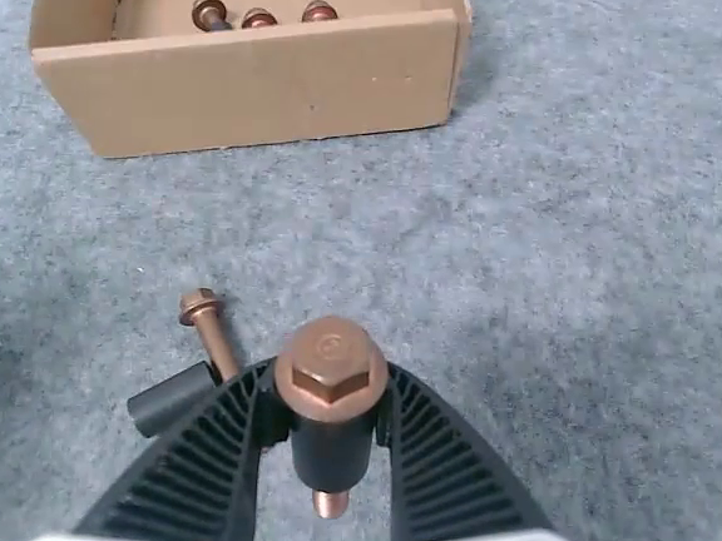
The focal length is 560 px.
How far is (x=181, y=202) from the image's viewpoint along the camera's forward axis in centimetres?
28.8

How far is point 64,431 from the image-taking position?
23.7 cm

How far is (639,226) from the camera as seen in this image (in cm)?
26.9

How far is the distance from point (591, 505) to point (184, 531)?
0.605 feet

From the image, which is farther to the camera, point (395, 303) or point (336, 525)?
point (395, 303)

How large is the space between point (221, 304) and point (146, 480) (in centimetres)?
16.9

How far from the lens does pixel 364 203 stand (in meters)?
0.28

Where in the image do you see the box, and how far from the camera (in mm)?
[252, 83], 266 mm

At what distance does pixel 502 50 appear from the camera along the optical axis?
327 mm

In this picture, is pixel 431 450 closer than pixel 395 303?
Yes

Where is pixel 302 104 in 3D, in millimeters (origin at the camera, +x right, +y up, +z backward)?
(-29, 81, -279)

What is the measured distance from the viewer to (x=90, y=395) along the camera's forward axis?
0.799 ft

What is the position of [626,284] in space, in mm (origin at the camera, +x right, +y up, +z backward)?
(120, -7, -255)

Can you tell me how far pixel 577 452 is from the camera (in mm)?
224

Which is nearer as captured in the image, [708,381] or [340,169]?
[708,381]

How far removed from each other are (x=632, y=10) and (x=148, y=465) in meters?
0.37

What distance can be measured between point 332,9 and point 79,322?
21.5 centimetres

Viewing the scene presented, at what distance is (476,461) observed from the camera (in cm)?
9.5
